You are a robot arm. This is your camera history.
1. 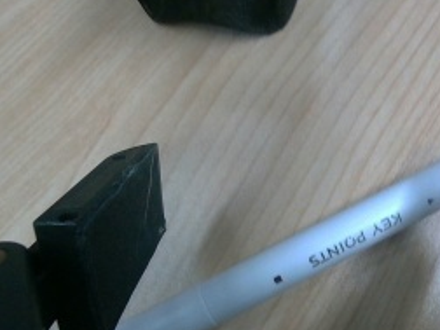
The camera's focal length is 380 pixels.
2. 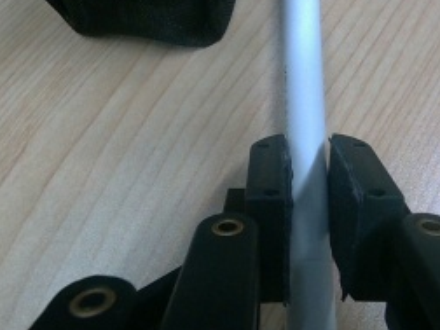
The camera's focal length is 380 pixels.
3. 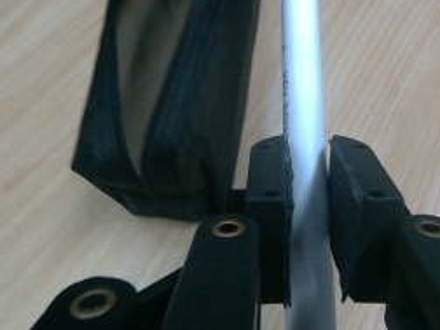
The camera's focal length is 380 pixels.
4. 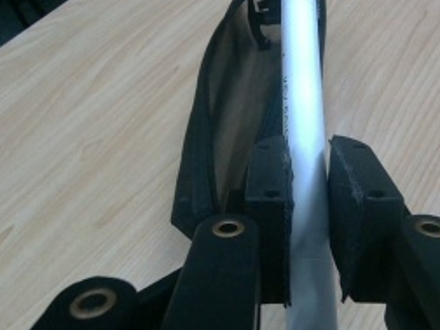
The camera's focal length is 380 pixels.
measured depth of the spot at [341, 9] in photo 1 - 138 millimeters
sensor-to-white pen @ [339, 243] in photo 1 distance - 102 millimeters
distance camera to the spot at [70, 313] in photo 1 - 71 millimeters
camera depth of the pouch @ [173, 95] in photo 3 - 162 millimeters
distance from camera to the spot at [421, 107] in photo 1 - 120 millimeters
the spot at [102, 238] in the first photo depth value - 72 millimeters
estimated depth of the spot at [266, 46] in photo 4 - 324 millimeters
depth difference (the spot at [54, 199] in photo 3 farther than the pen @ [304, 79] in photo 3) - 120 millimeters
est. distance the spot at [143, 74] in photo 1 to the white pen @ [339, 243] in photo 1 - 93 millimeters
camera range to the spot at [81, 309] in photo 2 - 63 millimeters
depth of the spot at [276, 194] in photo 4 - 80 millimeters
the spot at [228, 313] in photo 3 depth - 56 millimeters
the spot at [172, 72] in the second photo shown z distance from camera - 130 millimeters
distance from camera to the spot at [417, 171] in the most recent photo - 233 millimeters
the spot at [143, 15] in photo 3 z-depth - 220 millimeters
